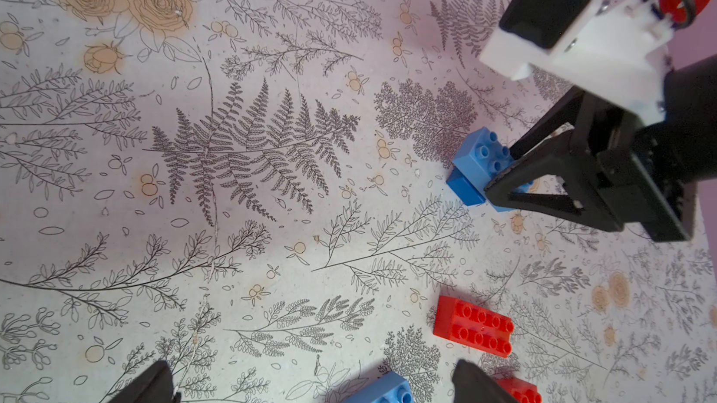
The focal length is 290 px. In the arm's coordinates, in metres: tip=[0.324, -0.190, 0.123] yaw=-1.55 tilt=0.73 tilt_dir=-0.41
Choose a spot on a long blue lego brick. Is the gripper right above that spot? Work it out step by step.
Long blue lego brick: pixel (483, 154)
Where the gripper would land: (260, 316)
Offset right in the picture ≈ 0.162 m
Offset up in the picture ≈ 0.111 m
Picture right, in the arm's axes = (cos(yaw), sin(yaw)) = (cos(-1.55), sin(-1.55)) = (0.021, -1.000)
Picture up, in the arm's axes = (-sin(yaw), cos(yaw)) = (1.000, 0.021)
Move = offset right · picture right + offset up · picture up = 0.162 · (0.021, -1.000) + 0.111 · (1.000, 0.021) = (0.114, -0.160) m
Target = tip + move = (0.324, -0.190) + (0.114, -0.160) = (0.438, -0.350) m
Length of the move = √(0.114² + (-0.160)²) = 0.196 m
Lined up (within 0.02 m)? 0.196 ≥ 0.02, so no
